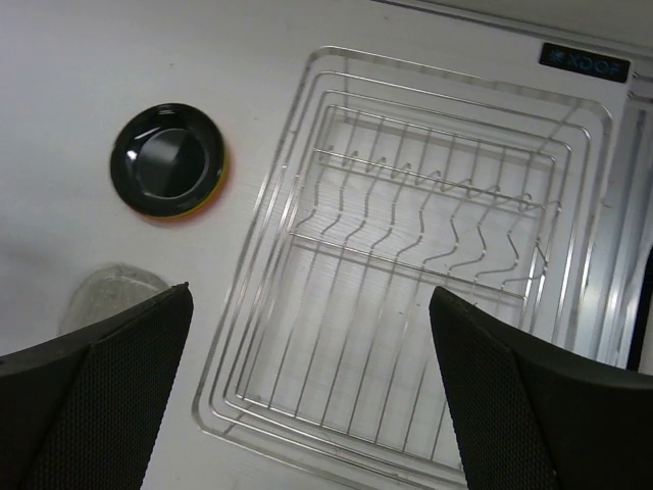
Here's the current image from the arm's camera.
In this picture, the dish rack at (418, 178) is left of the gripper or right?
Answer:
The dish rack at (418, 178)? right.
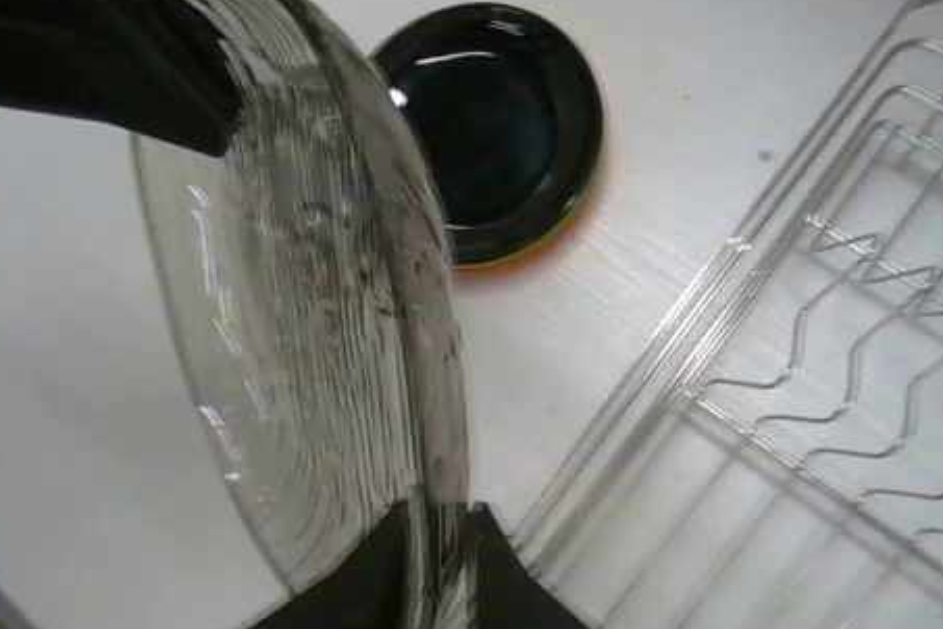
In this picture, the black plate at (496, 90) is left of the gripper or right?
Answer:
The black plate at (496, 90)? right.
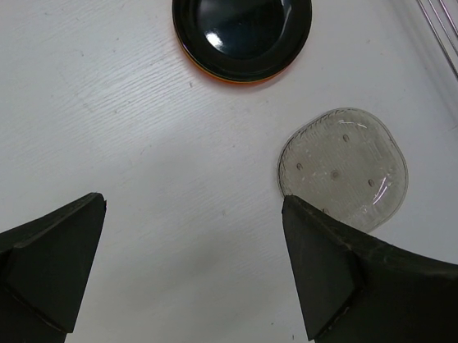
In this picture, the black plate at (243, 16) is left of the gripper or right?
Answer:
The black plate at (243, 16)? right.
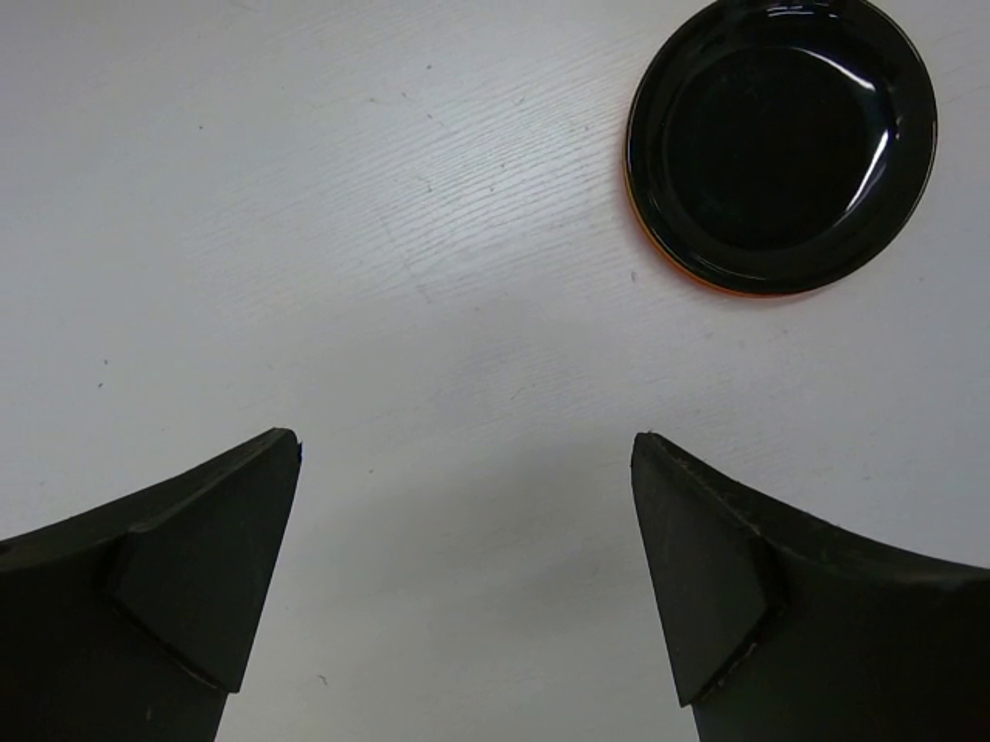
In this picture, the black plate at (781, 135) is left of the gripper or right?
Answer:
The black plate at (781, 135)? right.
